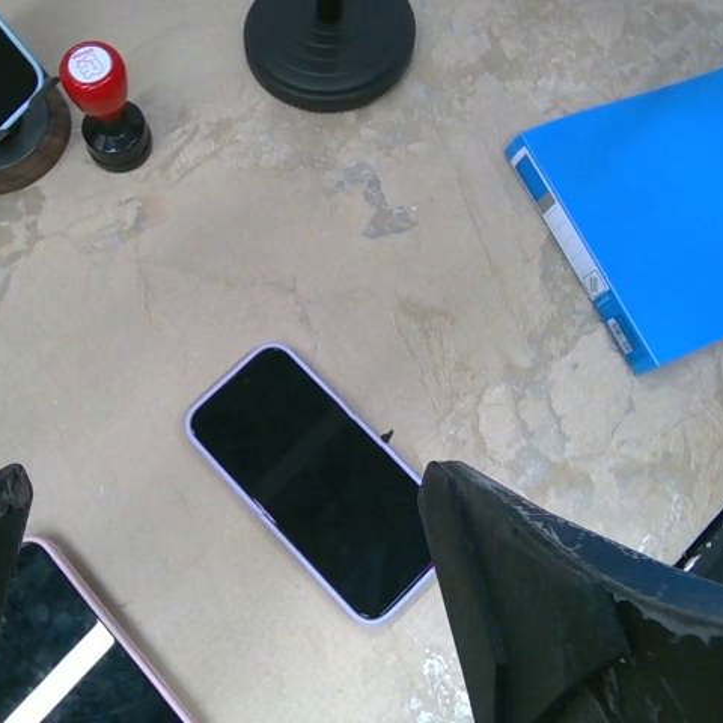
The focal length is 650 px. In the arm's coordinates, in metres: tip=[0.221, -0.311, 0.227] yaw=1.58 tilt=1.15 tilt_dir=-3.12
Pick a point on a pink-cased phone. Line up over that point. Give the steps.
Pink-cased phone: pixel (42, 543)
Spot straight below the gripper: (267, 537)
Gap right in the image ~ -0.117 m
Gap up in the image ~ -0.004 m
Image right, in the arm's axes = (cos(yaw), sin(yaw)) = (cos(1.58), sin(1.58)) = (-0.009, 1.000)
Image up, in the arm's axes = (-sin(yaw), cos(yaw)) = (-1.000, -0.009)
Move = gap right * image right + gap up * image up = -0.117 * (-0.009, 1.000) + (-0.004) * (-1.000, -0.009) = (0.005, -0.117) m
New position = tip + move = (0.221, -0.311) + (0.005, -0.117) = (0.226, -0.428) m
Length of the move = sqrt(0.005**2 + (-0.117)**2) = 0.117 m
Lined up already (within 0.02 m)? 0.117 >= 0.02, so no
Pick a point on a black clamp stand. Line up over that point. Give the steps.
Black clamp stand: pixel (326, 45)
Spot straight below the gripper: (267, 537)
Gap right in the image ~ 0.038 m
Gap up in the image ~ 0.300 m
Image right, in the arm's axes = (cos(yaw), sin(yaw)) = (cos(1.58), sin(1.58)) = (-0.009, 1.000)
Image up, in the arm's axes = (-sin(yaw), cos(yaw)) = (-1.000, -0.009)
Move = gap right * image right + gap up * image up = 0.038 * (-0.009, 1.000) + 0.300 * (-1.000, -0.009) = (-0.300, 0.035) m
New position = tip + move = (0.221, -0.311) + (-0.300, 0.035) = (-0.079, -0.276) m
Length of the move = sqrt((-0.300)**2 + 0.035**2) = 0.302 m
Lined up already (within 0.02 m)? 0.302 >= 0.02, so no
